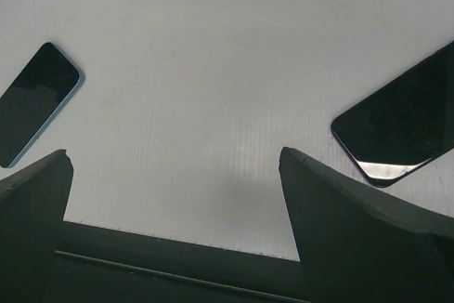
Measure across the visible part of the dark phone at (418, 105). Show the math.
Actual span ~ 7.2 cm
Edge pixels: (399, 76), (448, 151)
Span in the image = sqrt((448 - 399)**2 + (151 - 76)**2) = 90 px
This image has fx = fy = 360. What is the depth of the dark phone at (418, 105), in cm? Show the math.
Depth = focal length * actual span / span in the image = 360 * 7.2 / 90 = 28.8 cm
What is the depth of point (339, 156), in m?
0.32
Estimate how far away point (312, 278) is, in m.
0.11
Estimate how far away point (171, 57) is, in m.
0.39
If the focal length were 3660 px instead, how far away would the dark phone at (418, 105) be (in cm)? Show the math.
Depth = focal length * actual span / span in the image = 3660 * 7.2 / 90 = 292.8 cm
